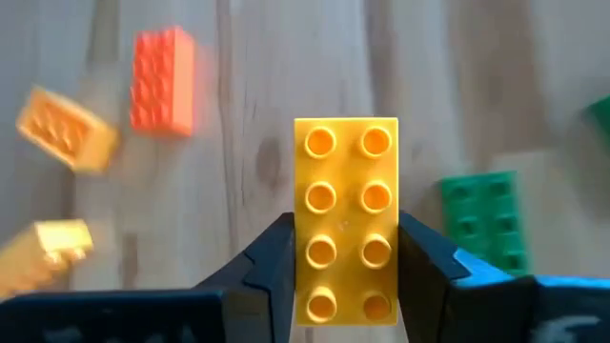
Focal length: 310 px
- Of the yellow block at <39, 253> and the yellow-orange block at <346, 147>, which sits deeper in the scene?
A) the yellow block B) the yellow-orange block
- A
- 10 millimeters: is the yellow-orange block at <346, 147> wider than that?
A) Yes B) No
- A
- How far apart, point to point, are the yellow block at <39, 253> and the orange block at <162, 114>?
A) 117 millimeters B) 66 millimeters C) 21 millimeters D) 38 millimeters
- A
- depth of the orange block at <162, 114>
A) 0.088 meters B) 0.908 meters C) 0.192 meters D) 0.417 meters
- C
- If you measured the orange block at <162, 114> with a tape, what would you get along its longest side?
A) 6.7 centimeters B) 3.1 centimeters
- A
